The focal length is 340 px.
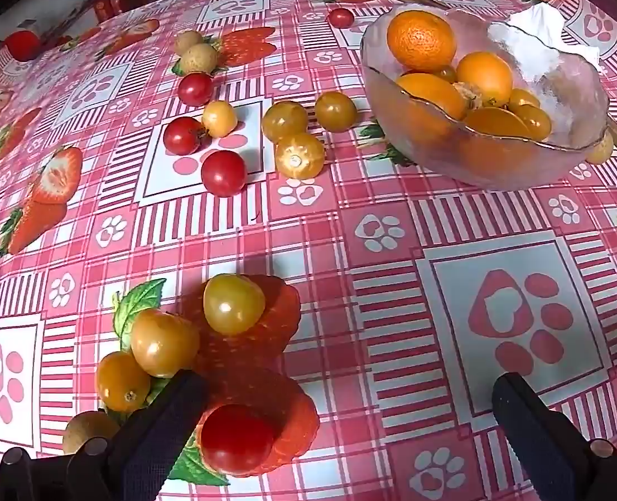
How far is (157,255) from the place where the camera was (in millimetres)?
144

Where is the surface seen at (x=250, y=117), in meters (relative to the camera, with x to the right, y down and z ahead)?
(-0.035, -0.076, 0.186)

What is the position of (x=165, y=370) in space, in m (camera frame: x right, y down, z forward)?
(-0.048, 0.038, 0.102)

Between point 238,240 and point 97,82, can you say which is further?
point 97,82

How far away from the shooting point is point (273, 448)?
0.10m

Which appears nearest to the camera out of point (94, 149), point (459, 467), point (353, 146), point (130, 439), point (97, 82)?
point (130, 439)

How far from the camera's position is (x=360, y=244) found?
135 mm

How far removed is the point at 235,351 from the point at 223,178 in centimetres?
7.2

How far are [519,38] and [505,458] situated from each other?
0.22m

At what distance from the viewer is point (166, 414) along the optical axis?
0.262ft

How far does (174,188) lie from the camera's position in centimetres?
16.3

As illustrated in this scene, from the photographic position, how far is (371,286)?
0.13 meters

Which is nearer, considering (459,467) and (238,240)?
(459,467)

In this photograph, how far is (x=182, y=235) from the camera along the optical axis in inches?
5.80

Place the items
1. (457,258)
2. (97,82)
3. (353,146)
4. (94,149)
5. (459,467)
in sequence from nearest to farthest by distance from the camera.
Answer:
1. (459,467)
2. (457,258)
3. (353,146)
4. (94,149)
5. (97,82)

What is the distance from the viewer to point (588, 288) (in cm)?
11.3

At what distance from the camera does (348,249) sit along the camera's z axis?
5.30 inches

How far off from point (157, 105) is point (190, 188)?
0.314 feet

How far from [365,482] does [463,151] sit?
119 mm

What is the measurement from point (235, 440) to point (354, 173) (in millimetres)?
120

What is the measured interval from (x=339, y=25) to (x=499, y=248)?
22.2cm

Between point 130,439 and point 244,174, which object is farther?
point 244,174

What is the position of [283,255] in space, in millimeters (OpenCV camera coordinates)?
(-10, 2, 136)
